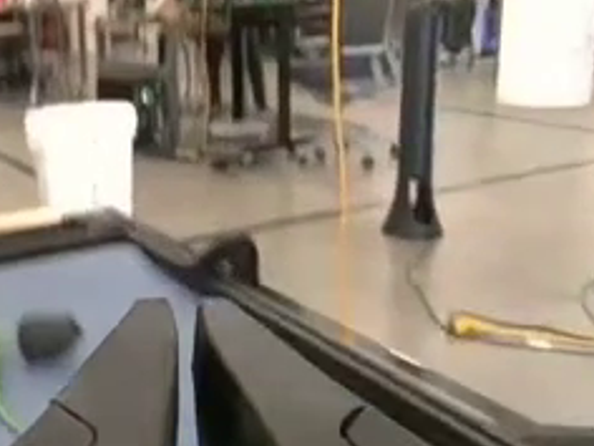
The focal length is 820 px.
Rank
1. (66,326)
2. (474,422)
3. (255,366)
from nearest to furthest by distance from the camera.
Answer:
(255,366), (474,422), (66,326)

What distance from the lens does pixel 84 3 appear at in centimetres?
497.1

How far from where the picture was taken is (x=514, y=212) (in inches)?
166.20

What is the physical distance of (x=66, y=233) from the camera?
834mm

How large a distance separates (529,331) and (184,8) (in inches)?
121.77

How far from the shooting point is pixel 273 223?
4005mm

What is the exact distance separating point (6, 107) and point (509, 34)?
3140 millimetres

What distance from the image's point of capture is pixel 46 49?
4.958 metres

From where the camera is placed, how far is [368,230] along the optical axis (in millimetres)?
3969

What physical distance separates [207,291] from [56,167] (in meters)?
2.856

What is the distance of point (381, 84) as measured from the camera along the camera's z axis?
5292 millimetres

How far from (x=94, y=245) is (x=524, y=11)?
488.0cm

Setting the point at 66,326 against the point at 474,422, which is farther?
the point at 66,326

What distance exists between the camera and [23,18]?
4848 millimetres

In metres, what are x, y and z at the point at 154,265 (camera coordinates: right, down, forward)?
(-0.137, 0.041, 0.774)

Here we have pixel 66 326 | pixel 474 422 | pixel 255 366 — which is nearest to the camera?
pixel 255 366

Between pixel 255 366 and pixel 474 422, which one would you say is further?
pixel 474 422

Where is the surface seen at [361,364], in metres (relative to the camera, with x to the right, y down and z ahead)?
(0.039, 0.094, 0.568)

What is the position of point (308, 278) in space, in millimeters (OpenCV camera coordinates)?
(28, 219, 3338)

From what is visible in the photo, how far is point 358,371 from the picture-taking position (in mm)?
555

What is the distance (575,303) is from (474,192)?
1.409 m

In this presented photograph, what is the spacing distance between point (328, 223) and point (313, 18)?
5.533 ft
